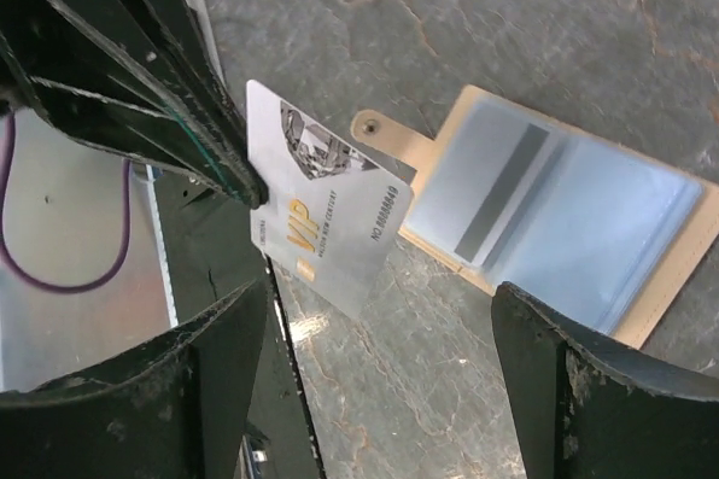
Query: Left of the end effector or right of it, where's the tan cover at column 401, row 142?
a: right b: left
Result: a: right
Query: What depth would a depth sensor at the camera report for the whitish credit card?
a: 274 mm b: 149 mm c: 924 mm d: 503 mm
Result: b: 149 mm
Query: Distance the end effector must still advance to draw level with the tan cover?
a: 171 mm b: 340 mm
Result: a: 171 mm
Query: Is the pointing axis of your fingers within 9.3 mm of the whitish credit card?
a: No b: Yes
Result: a: No
